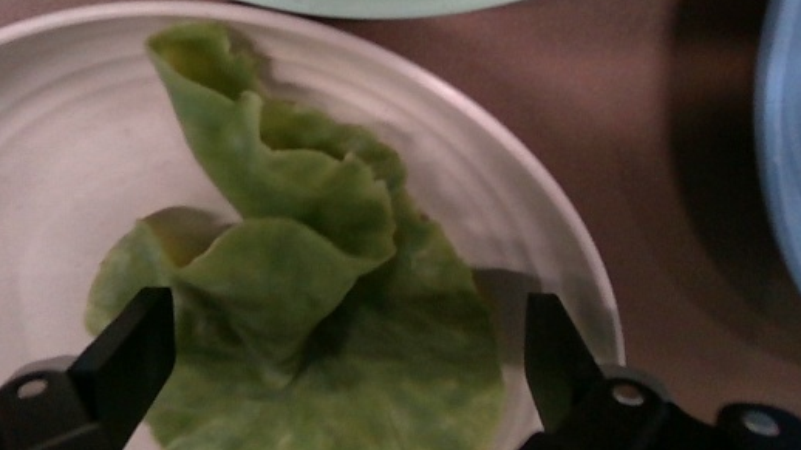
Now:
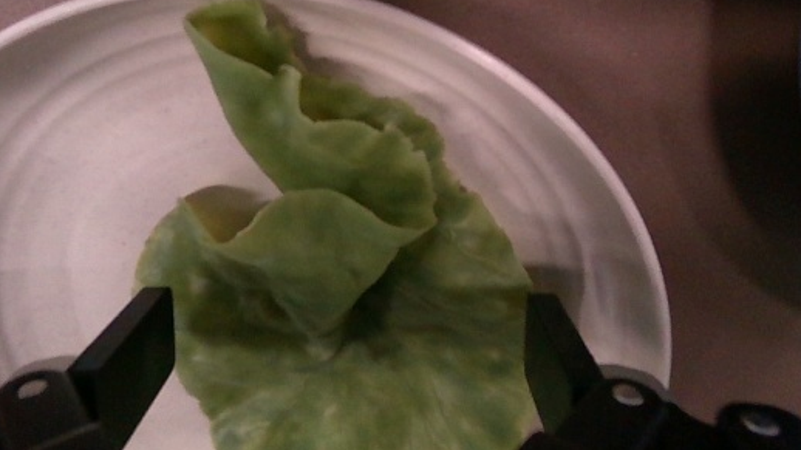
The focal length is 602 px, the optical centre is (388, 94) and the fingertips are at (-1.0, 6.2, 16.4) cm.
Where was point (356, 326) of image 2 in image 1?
[313, 354]
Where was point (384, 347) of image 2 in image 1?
[341, 375]
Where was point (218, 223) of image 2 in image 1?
[177, 246]
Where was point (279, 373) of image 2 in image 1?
[233, 401]
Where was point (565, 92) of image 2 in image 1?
[527, 123]
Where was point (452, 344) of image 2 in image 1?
[410, 373]
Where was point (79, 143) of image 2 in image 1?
[34, 161]
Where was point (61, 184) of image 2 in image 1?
[13, 203]
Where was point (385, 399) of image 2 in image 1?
[342, 428]
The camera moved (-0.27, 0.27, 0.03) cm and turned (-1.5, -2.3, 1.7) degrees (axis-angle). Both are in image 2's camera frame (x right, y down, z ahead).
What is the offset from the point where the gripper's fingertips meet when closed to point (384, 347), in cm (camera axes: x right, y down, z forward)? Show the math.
In image 1: (341, 375)
Lens distortion: small
With the camera's turn undone = (341, 375) rotated by (1.5, 2.3, -1.7) degrees = (374, 356)
Disparity in x = 374 - 384 = -10 px
Pixels from centre = 374 - 388 = -14 px
Depth = (focal length × move right - pixels from centre × move ahead) / disparity = (602 × (-0.27) - (-14) × 0.03) / (-10) = (-162.54 - (-0.42)) / (-10) = -162.12 / (-10) = 16.2 cm
Right of the camera = (x - centre x) × depth / focal length = (384 - 388) × 16.2 / 602 = -0.1 cm
Down from the camera = (y - centre y) × depth / focal length = (347 - 94) × 16.2 / 602 = 6.8 cm
From the fingertips = (right, down, depth) - fingertips = (-0.1, 6.8, 16.2) - (-1.0, 6.2, 16.4) = (0.9, 0.6, -0.2) cm
Between the fingers? yes
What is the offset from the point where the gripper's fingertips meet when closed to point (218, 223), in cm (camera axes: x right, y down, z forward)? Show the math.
In image 1: (177, 246)
Lens distortion: small
With the camera's turn undone = (177, 246) rotated by (1.5, 2.3, -1.7) degrees = (209, 233)
Disparity in y = 233 - 223 = 10 px
Pixels from centre = 233 - 94 = 139 px
Depth = (focal length × move down - pixels from centre × move ahead) / disparity = (602 × 0.27 - 139 × 0.03) / 10 = (162.54 - 4.17) / 10 = 158.37 / 10 = 15.8 cm
Right of the camera = (x - centre x) × depth / focal length = (218 - 388) × 15.8 / 602 = -4.5 cm
Down from the camera = (y - centre y) × depth / focal length = (223 - 94) × 15.8 / 602 = 3.4 cm
From the fingertips = (right, down, depth) - fingertips = (-4.5, 3.4, 15.8) - (-1.0, 6.2, 16.4) = (-3.5, -2.8, -0.6) cm
Between the fingers? no
